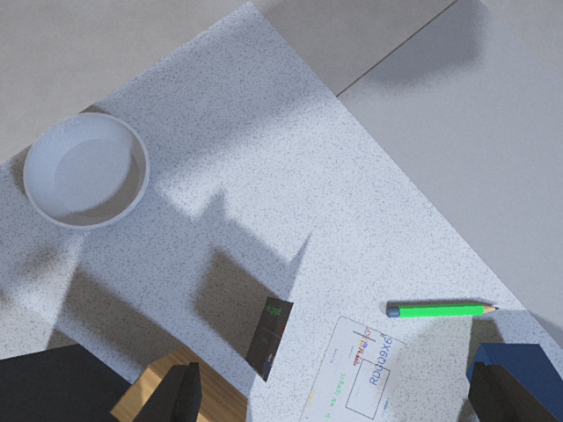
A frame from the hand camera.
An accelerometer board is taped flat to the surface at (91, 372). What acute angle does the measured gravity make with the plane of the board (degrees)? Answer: Approx. 0°
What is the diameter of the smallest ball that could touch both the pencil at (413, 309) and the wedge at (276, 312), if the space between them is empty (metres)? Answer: Approx. 0.074m
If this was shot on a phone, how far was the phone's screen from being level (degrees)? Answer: Approx. 13°
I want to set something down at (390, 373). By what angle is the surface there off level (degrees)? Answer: Approx. 0°
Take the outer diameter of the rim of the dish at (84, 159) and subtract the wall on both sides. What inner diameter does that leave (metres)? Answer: Approx. 0.082m
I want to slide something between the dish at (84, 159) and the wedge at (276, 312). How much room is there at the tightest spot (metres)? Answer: Approx. 0.115m
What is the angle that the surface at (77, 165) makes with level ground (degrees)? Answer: Approx. 0°
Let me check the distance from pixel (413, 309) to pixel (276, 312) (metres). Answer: Approx. 0.105m
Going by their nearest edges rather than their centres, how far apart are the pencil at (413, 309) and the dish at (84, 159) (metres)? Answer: Approx. 0.195m
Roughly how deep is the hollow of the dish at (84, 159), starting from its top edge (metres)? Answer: Approx. 0.020m
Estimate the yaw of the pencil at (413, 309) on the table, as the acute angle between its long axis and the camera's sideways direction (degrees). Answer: Approx. 2°
